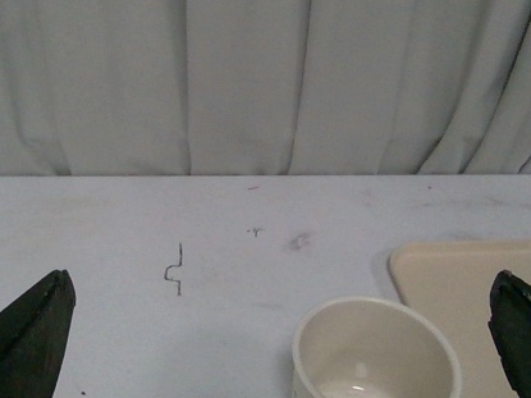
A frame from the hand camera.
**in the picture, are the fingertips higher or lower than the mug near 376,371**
higher

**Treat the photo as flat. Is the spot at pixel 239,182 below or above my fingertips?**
above

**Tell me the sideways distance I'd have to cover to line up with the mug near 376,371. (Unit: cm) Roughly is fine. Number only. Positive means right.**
10

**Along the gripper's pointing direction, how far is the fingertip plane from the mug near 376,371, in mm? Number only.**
165

